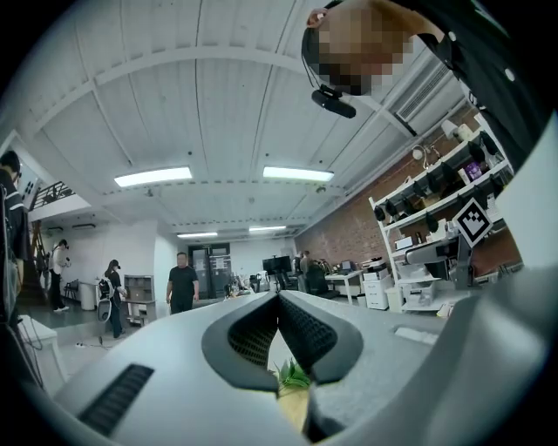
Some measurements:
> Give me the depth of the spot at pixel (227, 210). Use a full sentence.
From where the picture was taken, the spot at pixel (227, 210) is about 3.487 m away.
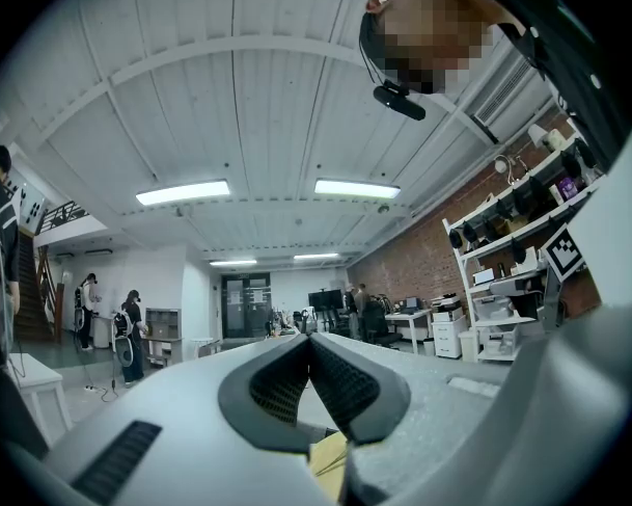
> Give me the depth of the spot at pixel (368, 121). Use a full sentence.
From where the picture was taken, the spot at pixel (368, 121) is about 1.376 m away.
